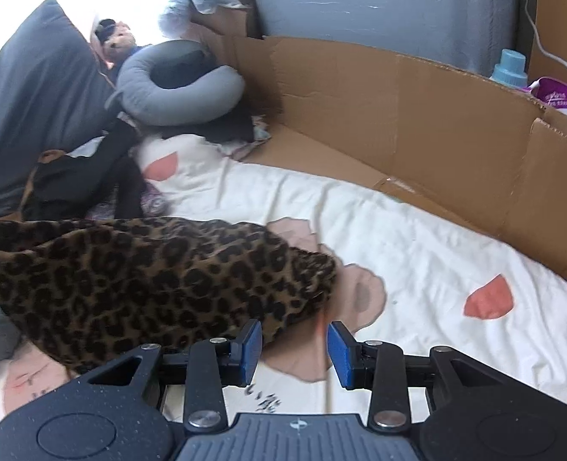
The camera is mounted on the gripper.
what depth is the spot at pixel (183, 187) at About 526 mm
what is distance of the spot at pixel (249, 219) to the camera About 471 mm
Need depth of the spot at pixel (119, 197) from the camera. About 445 mm
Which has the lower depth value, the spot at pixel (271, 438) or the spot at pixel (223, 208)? The spot at pixel (271, 438)
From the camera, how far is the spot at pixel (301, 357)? About 321 mm
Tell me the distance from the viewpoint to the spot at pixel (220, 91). About 565 mm
